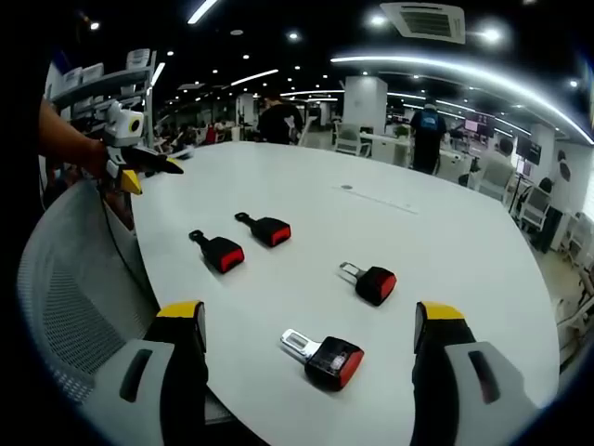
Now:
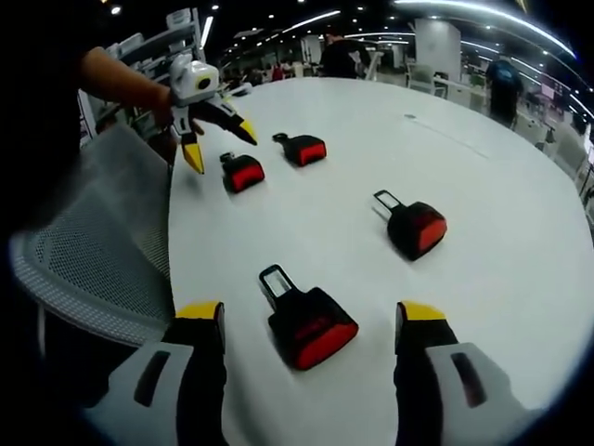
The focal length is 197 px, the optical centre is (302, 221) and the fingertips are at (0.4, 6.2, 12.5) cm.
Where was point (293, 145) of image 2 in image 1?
[261, 228]
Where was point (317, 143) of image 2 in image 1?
[284, 226]
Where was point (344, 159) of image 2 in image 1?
[304, 236]
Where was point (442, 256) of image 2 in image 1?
[397, 299]
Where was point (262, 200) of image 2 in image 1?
[246, 279]
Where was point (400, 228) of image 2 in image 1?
[364, 286]
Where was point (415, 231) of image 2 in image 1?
[377, 287]
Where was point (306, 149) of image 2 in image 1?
[276, 232]
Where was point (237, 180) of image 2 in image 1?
[223, 263]
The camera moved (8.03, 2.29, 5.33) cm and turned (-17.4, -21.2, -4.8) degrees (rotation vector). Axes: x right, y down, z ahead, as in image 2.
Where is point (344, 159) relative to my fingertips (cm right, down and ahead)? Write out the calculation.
Match in image 1: (304, 236)
Lens distortion: too large to triangulate
Depth ≈ 31.5 cm
Right of the camera ≈ 7.0 cm
Down from the camera ≈ -10.4 cm
From the fingertips = (right, down, depth) - fingertips = (7.0, -10.4, 31.5) - (0.4, 6.2, 12.5) = (6.6, -16.6, 19.0) cm
Between the fingers? no
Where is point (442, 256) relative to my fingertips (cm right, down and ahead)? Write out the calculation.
Match in image 1: (397, 299)
Lens distortion: too large to triangulate
Depth ≈ 16.5 cm
Right of the camera ≈ 14.5 cm
Down from the camera ≈ 3.7 cm
From the fingertips = (right, down, depth) - fingertips = (14.5, 3.7, 16.5) - (0.4, 6.2, 12.5) = (14.1, -2.5, 4.0) cm
Between the fingers? no
